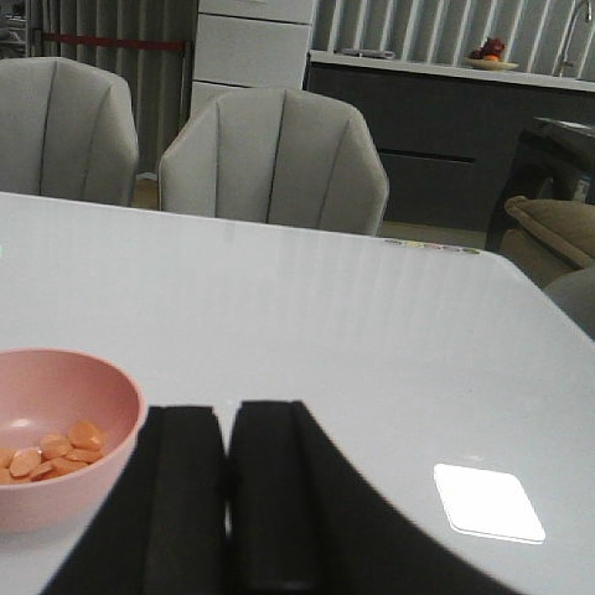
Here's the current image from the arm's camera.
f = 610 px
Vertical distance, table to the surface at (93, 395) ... 31 millimeters
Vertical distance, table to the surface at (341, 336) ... 0 millimeters
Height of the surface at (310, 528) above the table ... 203 millimeters
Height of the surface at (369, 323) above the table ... 0 millimeters
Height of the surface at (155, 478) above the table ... 202 millimeters
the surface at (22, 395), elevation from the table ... 29 millimeters
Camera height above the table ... 268 millimeters
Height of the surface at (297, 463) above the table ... 201 millimeters
